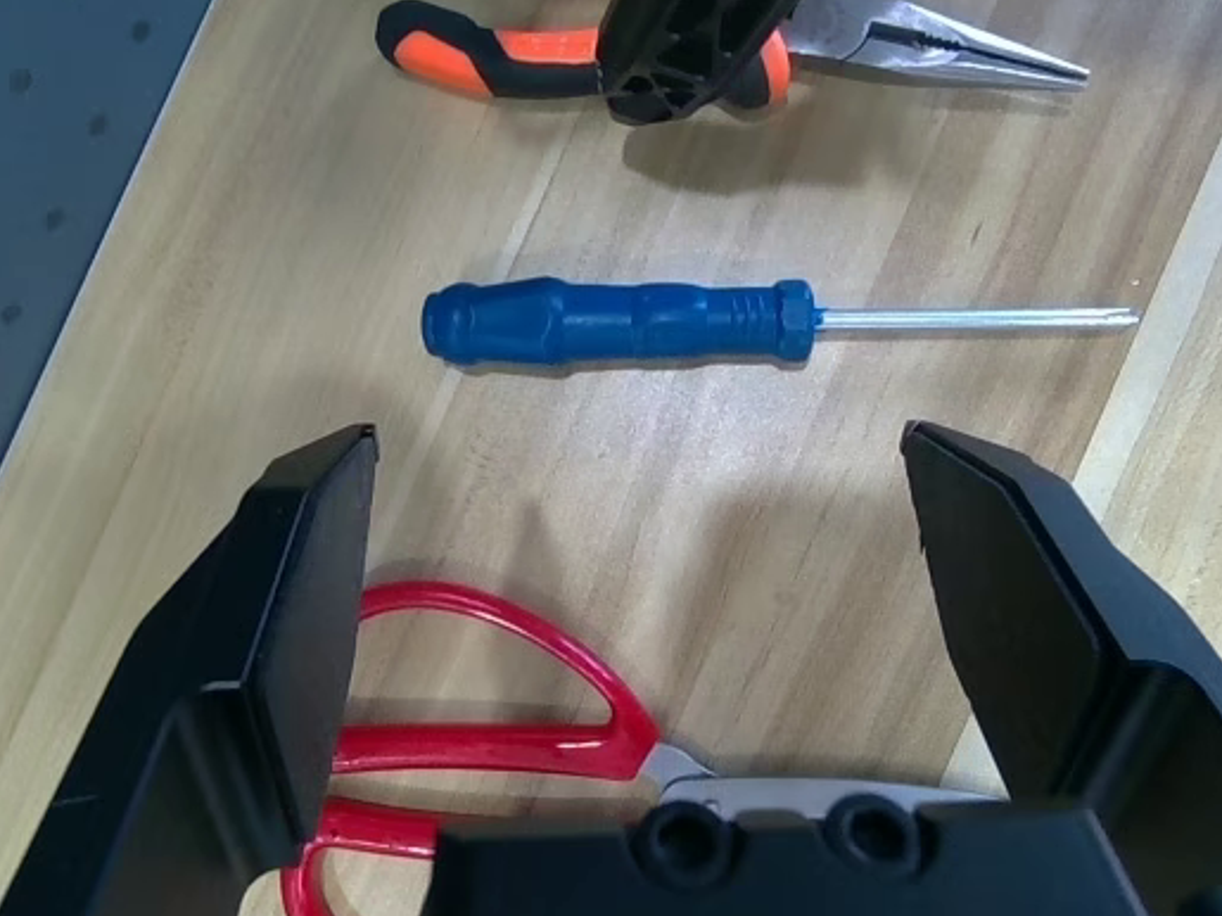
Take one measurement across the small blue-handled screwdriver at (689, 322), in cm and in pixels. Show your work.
True span ≈ 15.7 cm
Opposite edges: (423, 322), (1135, 322)
Span in pixels = 1135 − 423 = 712 px
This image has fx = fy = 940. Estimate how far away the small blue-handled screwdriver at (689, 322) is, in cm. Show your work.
Depth = focal length × true span ÷ span in pixels = 940 × 15.7 ÷ 712 = 20.7 cm
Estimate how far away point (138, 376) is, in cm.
24.2
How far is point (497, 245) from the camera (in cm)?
23.0
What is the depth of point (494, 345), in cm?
21.5
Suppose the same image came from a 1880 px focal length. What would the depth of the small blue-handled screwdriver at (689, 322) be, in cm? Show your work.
Depth = focal length × true span ÷ span in pixels = 1880 × 15.7 ÷ 712 = 41.5 cm
